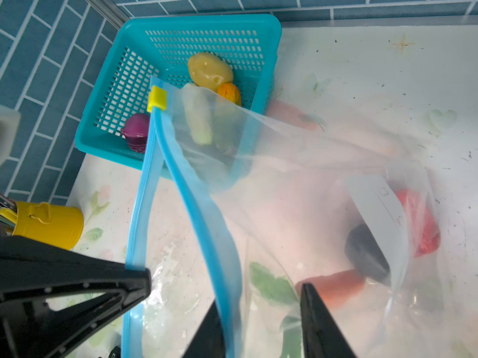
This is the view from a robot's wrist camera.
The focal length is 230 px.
Please report the left/right offset of the purple onion from the gripper. I need it in inches. Just the number. Use signs: + is right. -> -9.5
How far is it, along the gripper's heading, from the fingertips to the purple onion, in inches? Just the number. -> 14.7
